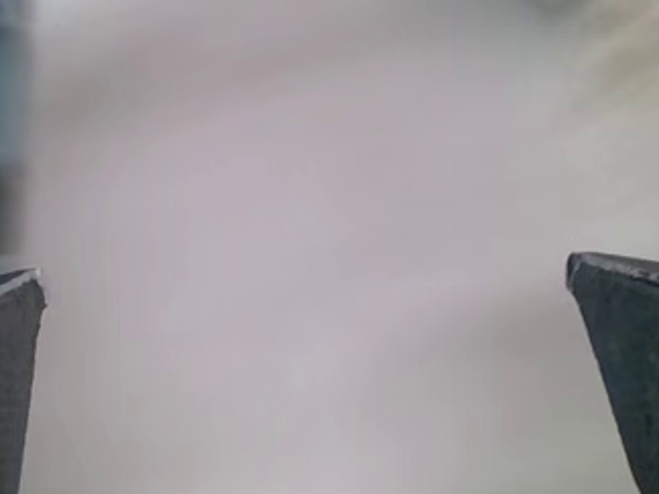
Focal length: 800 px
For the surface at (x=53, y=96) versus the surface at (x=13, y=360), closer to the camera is the surface at (x=13, y=360).
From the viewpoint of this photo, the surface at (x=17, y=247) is 32.0cm away.
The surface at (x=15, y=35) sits 38.6cm from the camera.
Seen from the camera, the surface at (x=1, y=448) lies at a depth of 8.3cm.
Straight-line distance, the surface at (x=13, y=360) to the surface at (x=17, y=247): 25.1cm.
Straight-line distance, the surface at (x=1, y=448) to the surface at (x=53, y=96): 30.5cm.
